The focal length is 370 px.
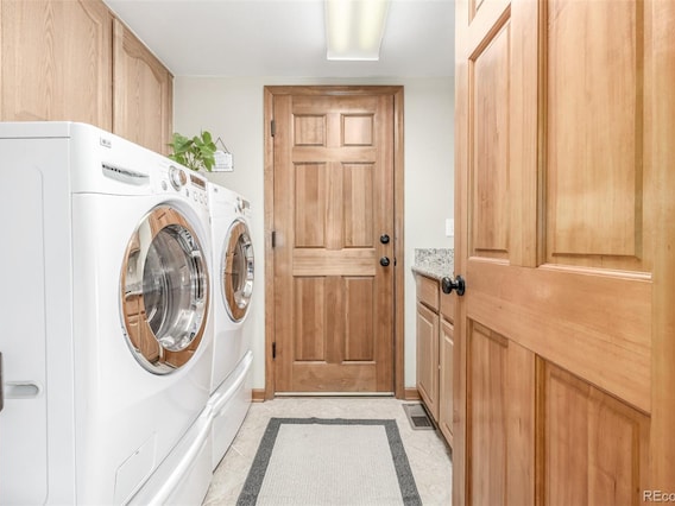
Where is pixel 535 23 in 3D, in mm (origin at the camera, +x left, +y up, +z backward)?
(-381, 442, -708)

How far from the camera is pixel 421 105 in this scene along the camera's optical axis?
2.55 meters

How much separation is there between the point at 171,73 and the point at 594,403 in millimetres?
2846

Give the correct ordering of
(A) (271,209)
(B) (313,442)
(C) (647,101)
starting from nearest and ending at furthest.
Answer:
1. (C) (647,101)
2. (B) (313,442)
3. (A) (271,209)

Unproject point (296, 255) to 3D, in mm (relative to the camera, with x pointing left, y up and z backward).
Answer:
(285, -22, -2566)

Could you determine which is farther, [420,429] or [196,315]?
[420,429]

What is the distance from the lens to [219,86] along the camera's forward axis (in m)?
2.54

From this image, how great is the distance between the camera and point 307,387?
2562 mm

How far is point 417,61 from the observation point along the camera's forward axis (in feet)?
7.63

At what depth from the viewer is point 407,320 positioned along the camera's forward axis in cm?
255

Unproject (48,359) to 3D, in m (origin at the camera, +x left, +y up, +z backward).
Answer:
(0.66, -0.24, -0.85)

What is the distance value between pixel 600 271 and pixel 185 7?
2.11 m

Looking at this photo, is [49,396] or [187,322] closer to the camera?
[49,396]

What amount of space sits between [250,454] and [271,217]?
1.42 m

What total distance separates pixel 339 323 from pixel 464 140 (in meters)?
1.73

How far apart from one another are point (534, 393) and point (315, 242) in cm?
195

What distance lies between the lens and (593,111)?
22.6 inches

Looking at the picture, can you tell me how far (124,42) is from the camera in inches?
77.1

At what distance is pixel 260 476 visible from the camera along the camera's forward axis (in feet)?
5.57

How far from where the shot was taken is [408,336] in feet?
8.38

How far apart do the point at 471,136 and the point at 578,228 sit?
530mm

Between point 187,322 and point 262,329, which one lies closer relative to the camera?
point 187,322

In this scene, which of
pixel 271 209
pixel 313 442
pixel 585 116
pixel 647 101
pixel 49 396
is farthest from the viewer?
pixel 271 209
